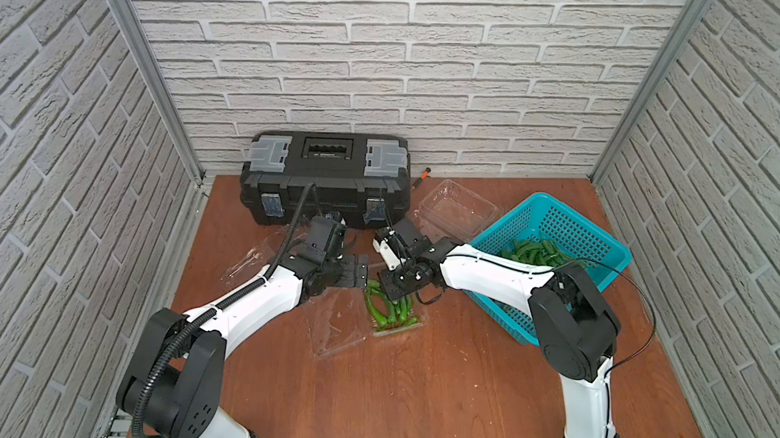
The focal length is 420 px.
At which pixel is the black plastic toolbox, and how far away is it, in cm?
(288, 175), 98.8 cm
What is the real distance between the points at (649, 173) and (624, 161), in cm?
12.2
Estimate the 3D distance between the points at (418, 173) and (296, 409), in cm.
73.1
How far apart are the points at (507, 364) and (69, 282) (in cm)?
86.4
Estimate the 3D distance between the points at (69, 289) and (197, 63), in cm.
57.0
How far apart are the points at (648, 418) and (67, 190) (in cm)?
117.2
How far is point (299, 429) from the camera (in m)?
0.808
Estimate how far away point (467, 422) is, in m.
0.817
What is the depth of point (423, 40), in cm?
95.6
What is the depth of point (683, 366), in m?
0.925
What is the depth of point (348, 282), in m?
0.815
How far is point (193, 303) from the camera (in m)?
0.977
